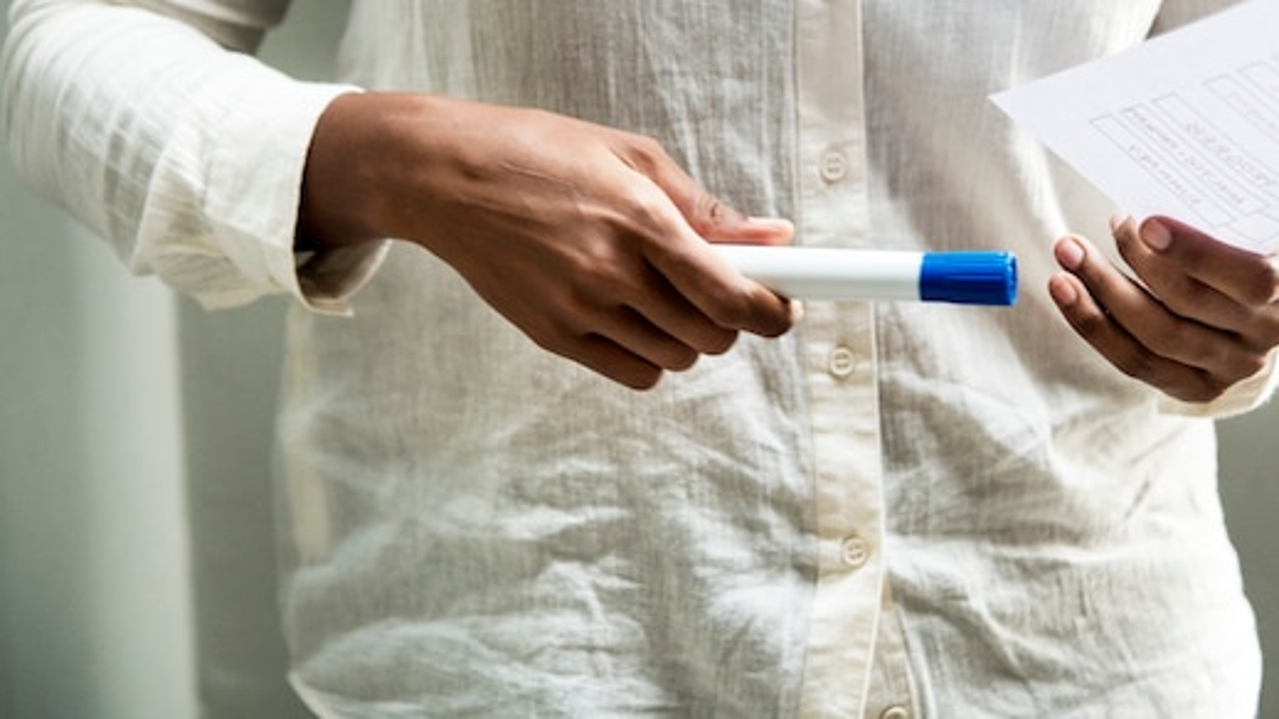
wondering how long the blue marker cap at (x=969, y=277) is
about 33 millimetres
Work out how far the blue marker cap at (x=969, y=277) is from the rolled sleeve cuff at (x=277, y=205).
about 277 millimetres
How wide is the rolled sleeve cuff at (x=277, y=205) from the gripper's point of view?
about 81 millimetres
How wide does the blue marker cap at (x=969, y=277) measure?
about 17 millimetres
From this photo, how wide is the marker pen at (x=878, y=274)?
about 16 millimetres
